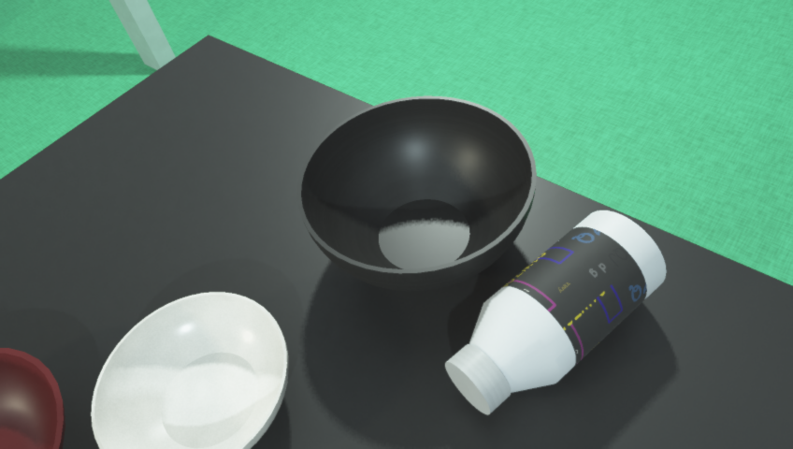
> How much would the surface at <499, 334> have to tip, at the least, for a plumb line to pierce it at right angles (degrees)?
29
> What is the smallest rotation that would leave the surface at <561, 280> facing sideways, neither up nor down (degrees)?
89
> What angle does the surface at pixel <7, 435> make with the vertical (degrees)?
90
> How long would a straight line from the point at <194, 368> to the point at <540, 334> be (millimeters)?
187
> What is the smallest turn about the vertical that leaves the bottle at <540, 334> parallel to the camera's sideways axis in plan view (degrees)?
39
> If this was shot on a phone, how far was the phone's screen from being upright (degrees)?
51
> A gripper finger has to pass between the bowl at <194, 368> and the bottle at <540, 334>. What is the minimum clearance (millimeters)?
77
